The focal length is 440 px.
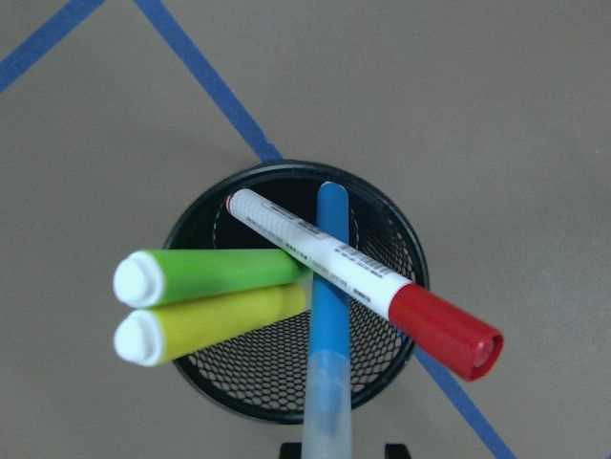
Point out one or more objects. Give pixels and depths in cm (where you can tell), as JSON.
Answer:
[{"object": "red cap", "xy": [445, 330], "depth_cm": 12.0}, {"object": "black mesh cup", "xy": [272, 379]}]

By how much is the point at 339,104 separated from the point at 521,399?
0.204m

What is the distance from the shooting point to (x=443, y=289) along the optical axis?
0.809 feet

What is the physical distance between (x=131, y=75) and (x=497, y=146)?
190 mm

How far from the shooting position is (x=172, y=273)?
0.119m

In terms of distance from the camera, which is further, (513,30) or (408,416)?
(408,416)

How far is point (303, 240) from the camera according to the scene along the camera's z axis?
0.547ft

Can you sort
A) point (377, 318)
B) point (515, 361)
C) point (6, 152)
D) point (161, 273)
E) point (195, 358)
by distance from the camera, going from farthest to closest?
point (515, 361), point (6, 152), point (377, 318), point (195, 358), point (161, 273)

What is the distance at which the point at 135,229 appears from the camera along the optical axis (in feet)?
0.747

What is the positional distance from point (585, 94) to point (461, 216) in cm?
9.0

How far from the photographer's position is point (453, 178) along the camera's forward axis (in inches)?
9.23

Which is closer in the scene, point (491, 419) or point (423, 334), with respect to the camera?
point (423, 334)

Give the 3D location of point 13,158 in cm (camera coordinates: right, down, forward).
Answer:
(-14.4, -3.4, 21.6)

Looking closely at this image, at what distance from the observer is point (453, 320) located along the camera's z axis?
0.394 feet

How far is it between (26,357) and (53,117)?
12.9 cm

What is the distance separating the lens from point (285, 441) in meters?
0.258

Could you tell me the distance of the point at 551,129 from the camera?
233 mm

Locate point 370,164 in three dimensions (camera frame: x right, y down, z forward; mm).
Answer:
(34, -33, 230)
